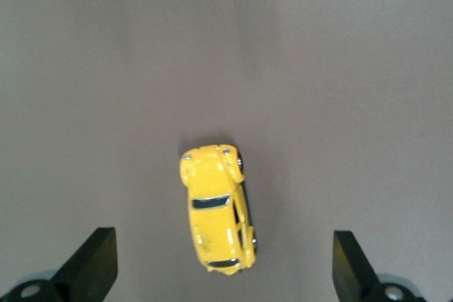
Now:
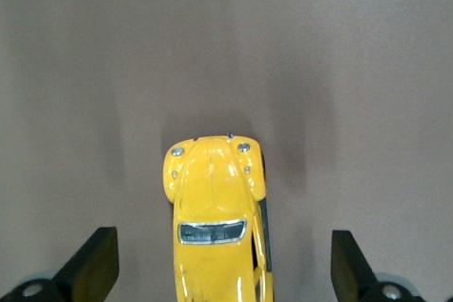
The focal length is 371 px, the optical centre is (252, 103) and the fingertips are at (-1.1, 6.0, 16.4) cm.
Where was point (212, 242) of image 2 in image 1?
[210, 207]
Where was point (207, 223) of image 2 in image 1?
[207, 198]
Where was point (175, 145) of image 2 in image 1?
[186, 153]
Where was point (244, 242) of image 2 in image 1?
[229, 207]
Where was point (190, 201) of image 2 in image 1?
[197, 186]
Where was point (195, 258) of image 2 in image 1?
[201, 217]
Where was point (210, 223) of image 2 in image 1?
[209, 198]
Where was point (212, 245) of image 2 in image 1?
[210, 209]
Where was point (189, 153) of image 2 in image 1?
[194, 157]
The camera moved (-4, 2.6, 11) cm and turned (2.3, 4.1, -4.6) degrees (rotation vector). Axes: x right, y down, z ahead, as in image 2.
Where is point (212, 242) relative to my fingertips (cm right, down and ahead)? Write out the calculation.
Match in image 1: (210, 207)
Lens distortion: small
With the camera's turn undone = (210, 207) rotated by (-2.3, -4.1, 4.6) degrees = (173, 220)
Disparity in x = 173 - 212 = -39 px
Pixels from centre = 173 - 252 = -79 px
Depth = (focal length · move right - pixels from centre · move ahead) / disparity = (371 · (-4) - (-79) · 11) / (-39) = (-1484 - (-869)) / (-39) = -615 / (-39) = 15.8 cm
Right of the camera = (x - centre x) · depth / focal length = (212 - 252) · 15.8 / 371 = -1.7 cm
Down from the camera = (y - centre y) · depth / focal length = (242 - 103) · 15.8 / 371 = 5.9 cm
Offset = (right, down, depth) - fingertips = (-1.7, 5.9, 15.8) - (-1.1, 6.0, 16.4) = (-0.6, -0.1, -0.6) cm
Between the fingers? yes
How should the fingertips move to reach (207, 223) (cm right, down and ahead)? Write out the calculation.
Match in image 1: (207, 198)
Lens distortion: small
With the camera's turn undone = (207, 198) rotated by (-2.3, -4.1, 4.6) degrees = (171, 210)
Disparity in x = 171 - 207 = -36 px
Pixels from centre = 171 - 252 = -81 px
Depth = (focal length · move right - pixels from centre · move ahead) / disparity = (371 · (-4) - (-81) · 11) / (-36) = (-1484 - (-891)) / (-36) = -593 / (-36) = 16.5 cm
Right of the camera = (x - centre x) · depth / focal length = (207 - 252) · 16.5 / 371 = -2.0 cm
Down from the camera = (y - centre y) · depth / focal length = (223 - 103) · 16.5 / 371 = 5.3 cm
Offset = (right, down, depth) - fingertips = (-2.0, 5.3, 16.5) - (-1.1, 6.0, 16.4) = (-0.9, -0.7, 0.1) cm
Between the fingers? yes
